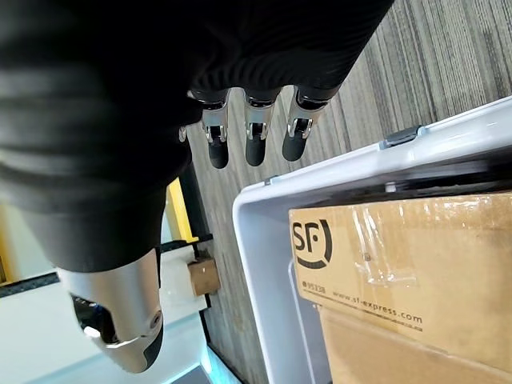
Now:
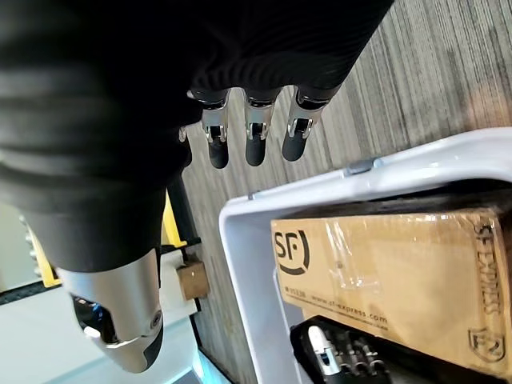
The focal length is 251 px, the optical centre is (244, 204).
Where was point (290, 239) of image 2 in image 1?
[310, 230]
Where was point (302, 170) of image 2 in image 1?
hidden
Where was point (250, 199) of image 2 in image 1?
[266, 185]
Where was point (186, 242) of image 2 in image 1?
[197, 238]
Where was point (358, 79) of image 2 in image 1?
[384, 66]
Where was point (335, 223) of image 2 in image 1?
[364, 210]
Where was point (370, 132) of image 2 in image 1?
[395, 122]
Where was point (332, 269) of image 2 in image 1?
[358, 262]
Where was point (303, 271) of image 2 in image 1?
[324, 265]
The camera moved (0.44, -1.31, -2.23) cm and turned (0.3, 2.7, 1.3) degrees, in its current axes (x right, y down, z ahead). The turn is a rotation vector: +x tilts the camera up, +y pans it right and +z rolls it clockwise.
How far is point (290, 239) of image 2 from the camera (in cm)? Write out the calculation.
Same point in image 1: (310, 230)
Lens distortion: small
Without the rotation = (310, 230) rotated by (-0.3, -2.7, -1.3) degrees = (298, 230)
Shift in y = 230 - 239 = -9 px, too small to triangulate
Depth ≈ 28.0 cm
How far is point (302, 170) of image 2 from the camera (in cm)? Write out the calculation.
Same point in image 1: hidden, so can't triangulate
Depth ≈ 73.3 cm
